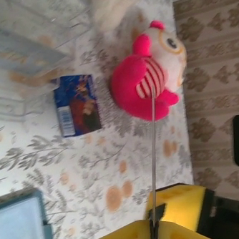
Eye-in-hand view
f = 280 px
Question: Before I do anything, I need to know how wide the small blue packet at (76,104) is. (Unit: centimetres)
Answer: 5.3

